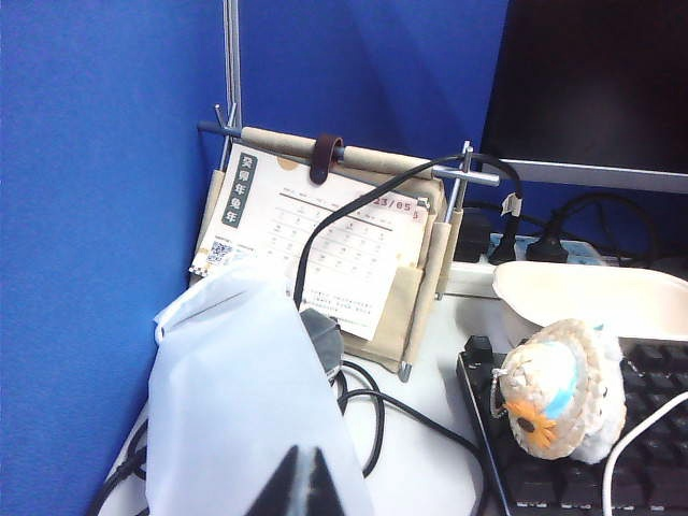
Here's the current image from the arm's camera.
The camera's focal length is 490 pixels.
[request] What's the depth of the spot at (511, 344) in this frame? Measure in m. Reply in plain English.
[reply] It's roughly 0.41 meters from the lens.
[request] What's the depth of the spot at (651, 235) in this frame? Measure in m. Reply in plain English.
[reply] It's roughly 0.56 meters from the lens.
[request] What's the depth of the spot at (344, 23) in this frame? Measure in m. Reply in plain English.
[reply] It's roughly 0.48 meters from the lens.
